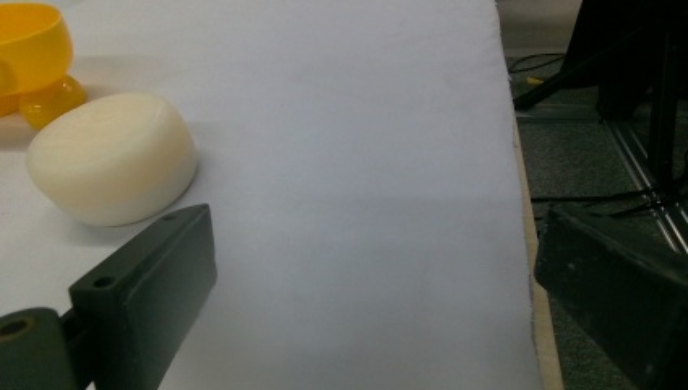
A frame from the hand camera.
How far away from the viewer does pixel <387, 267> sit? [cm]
13.7 cm
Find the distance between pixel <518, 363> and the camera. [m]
0.110 m
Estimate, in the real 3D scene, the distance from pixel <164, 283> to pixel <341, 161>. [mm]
120 mm
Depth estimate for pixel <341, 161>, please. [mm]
180 mm
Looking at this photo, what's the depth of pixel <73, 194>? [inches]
5.6 in
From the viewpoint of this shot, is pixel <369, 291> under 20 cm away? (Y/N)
Y
